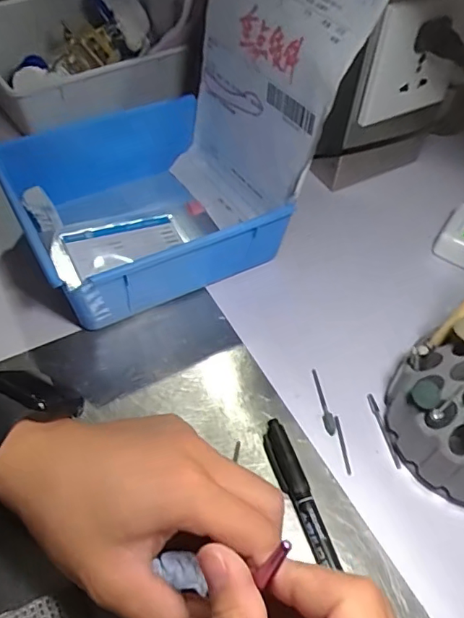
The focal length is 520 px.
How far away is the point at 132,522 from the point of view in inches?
8.63

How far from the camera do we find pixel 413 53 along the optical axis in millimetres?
367

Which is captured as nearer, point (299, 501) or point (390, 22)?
point (299, 501)

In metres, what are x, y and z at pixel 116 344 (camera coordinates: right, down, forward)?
(-0.078, 0.024, 0.351)

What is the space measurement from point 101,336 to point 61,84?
0.746 ft

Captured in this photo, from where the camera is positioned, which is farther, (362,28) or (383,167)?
(383,167)

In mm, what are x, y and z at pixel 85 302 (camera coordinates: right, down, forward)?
(-91, -4, 326)

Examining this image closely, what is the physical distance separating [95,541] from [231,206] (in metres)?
0.278

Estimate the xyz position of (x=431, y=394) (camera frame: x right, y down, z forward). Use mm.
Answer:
(107, 46, 278)

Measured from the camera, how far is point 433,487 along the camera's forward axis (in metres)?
0.298

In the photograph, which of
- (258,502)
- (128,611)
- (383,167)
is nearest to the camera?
(128,611)

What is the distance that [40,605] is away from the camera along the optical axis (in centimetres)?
24.9

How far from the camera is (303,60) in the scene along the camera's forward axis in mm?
304

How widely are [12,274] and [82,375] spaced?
0.109 meters

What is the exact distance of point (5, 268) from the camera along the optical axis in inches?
15.35

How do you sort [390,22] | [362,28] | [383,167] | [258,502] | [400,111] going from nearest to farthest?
[258,502], [362,28], [390,22], [400,111], [383,167]

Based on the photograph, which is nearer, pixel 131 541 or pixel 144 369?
pixel 131 541

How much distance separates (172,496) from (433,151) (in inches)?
16.46

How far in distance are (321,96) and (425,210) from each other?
240mm

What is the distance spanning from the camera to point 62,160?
0.417 meters

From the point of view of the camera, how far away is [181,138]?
435 millimetres

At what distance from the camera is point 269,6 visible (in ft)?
1.060

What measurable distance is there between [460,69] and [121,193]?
28.3 centimetres
